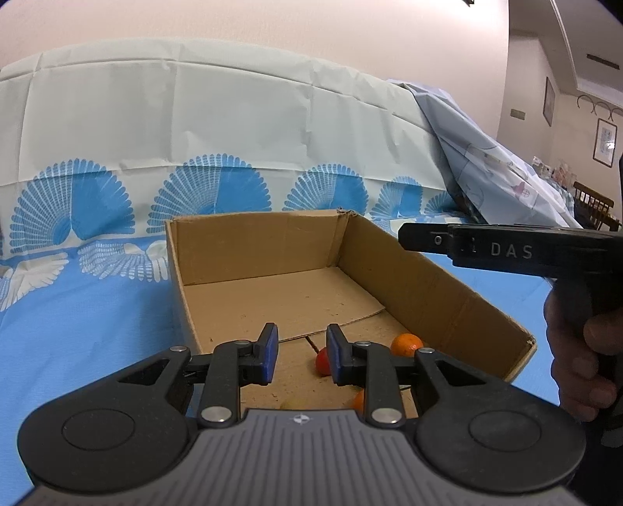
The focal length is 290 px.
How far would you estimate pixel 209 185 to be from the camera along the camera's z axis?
55.2 cm

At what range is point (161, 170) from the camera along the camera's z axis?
19.09 inches

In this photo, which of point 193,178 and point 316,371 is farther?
point 193,178

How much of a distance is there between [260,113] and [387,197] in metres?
0.472

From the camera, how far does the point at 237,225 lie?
0.378 metres

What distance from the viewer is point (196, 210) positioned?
1.817 ft

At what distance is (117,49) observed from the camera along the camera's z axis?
13.94 inches

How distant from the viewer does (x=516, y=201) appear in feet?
2.553

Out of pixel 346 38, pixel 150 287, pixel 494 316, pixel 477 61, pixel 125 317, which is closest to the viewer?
pixel 494 316

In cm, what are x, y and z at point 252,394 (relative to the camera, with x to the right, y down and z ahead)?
(-5.0, 13.2, 26.2)

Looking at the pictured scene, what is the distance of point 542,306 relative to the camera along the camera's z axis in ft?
1.692

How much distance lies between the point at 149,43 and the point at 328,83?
44.3cm

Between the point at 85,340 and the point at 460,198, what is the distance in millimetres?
1256

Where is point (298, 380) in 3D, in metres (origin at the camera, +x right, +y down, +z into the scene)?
(-0.005, 0.125, 0.287)

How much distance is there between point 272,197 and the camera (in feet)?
2.132

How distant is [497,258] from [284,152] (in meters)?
0.591

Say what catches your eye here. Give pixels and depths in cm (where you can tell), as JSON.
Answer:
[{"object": "red fruit", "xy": [322, 362]}, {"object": "open cardboard box", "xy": [253, 249], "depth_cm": 40.9}, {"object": "pale yellow fruit", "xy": [290, 405]}]

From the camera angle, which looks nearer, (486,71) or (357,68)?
(357,68)
